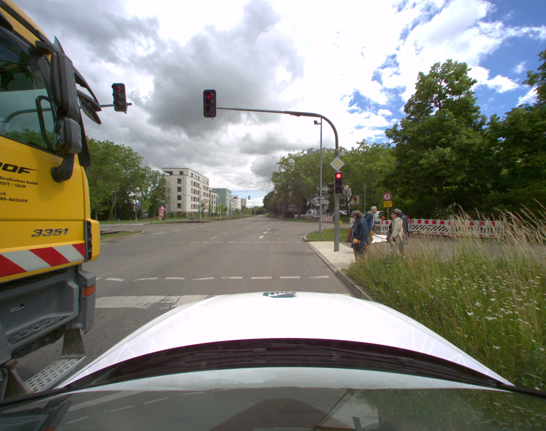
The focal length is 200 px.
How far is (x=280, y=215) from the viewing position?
6504cm

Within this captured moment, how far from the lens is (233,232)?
1681 centimetres

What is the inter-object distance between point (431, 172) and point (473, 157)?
2317 millimetres

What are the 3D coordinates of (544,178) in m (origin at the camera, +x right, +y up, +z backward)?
(13.86, 1.83, -10.57)

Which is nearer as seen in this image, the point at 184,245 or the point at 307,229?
the point at 184,245

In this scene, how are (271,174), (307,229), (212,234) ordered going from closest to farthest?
(212,234)
(307,229)
(271,174)

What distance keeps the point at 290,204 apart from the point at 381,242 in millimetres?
48188

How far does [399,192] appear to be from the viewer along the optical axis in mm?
20082

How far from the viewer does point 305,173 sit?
45.7m

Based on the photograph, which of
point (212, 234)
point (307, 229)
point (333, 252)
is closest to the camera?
point (333, 252)

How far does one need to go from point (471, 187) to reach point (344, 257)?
48.6 ft

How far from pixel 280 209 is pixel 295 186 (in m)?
15.0

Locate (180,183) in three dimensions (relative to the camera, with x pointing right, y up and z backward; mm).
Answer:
(-33721, 10738, -71715)

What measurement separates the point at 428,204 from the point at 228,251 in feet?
61.0

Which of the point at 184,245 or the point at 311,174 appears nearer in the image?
the point at 184,245

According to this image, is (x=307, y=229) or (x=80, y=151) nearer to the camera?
(x=80, y=151)

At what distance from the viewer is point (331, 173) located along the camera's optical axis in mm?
40684

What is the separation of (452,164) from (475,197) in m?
2.92

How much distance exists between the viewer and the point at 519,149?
10.7 metres

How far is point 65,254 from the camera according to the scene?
159 centimetres

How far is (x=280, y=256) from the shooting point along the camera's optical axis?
24.5 ft

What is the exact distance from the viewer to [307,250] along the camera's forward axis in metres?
8.58

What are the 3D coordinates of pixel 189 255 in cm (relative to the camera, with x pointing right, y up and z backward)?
(-336, -156, -781)
